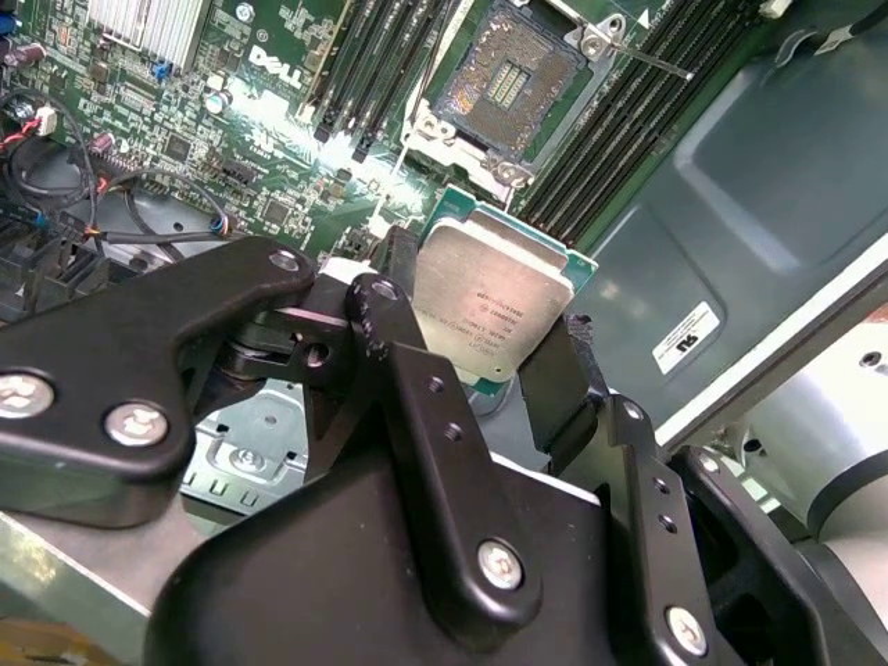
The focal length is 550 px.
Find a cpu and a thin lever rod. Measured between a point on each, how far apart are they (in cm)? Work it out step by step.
Cpu: pixel (489, 294), depth ≈ 14.5 cm
Thin lever rod: pixel (645, 57), depth ≈ 25.0 cm
Gap across the image ≈ 14.2 cm
Depth gap = 25.0 - 14.5 = 10.5 cm
Straight-line distance = √(gap across the image² + depth gap²) = √(14.2² + 10.5²) = 17.7 cm
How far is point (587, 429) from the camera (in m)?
0.12
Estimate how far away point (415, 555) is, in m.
0.07
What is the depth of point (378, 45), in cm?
25.4
